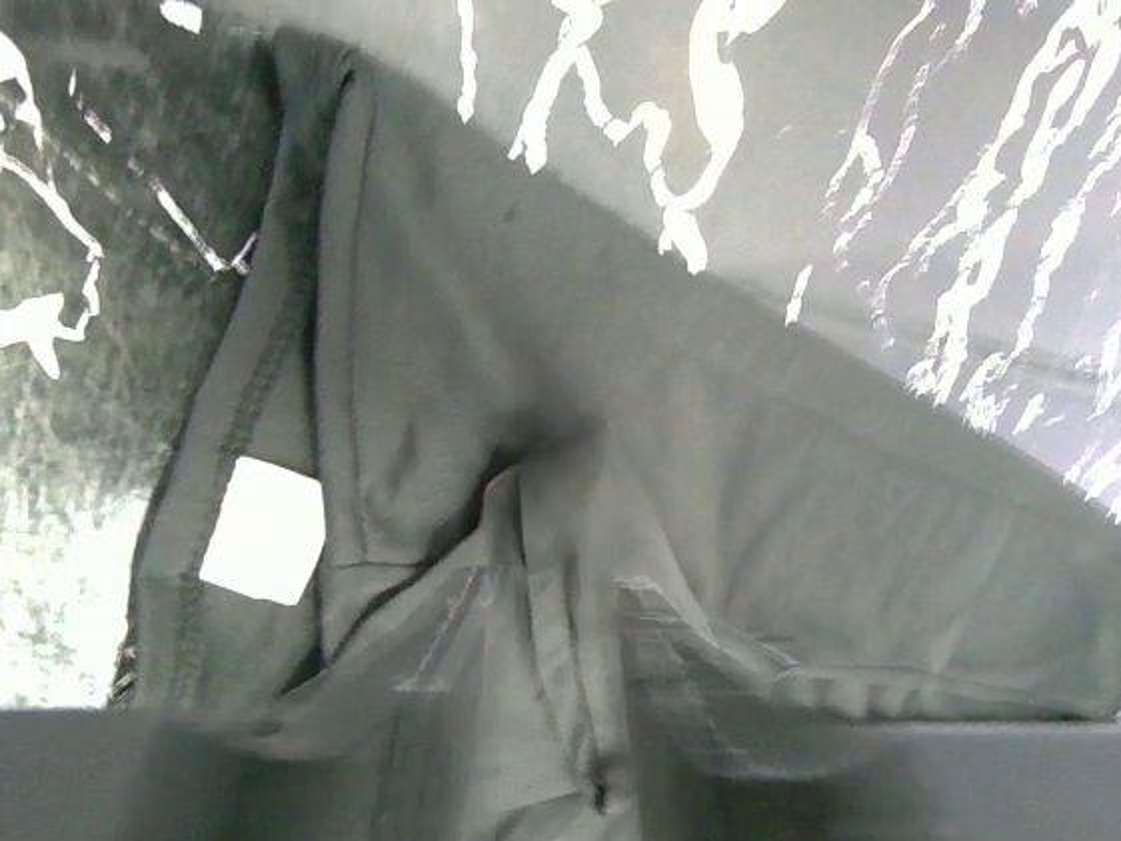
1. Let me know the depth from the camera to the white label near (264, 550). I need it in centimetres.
18.2 cm
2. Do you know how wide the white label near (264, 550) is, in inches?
1.0 in
